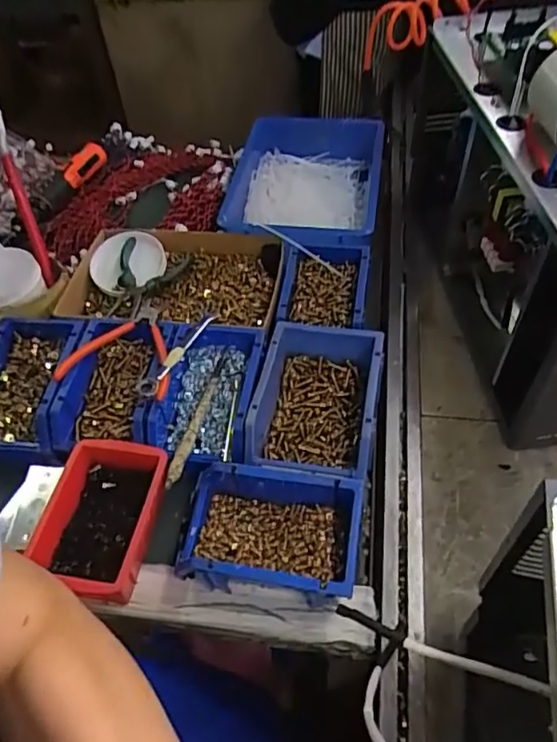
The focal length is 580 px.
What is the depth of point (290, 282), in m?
0.686
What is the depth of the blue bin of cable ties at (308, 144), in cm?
85.9
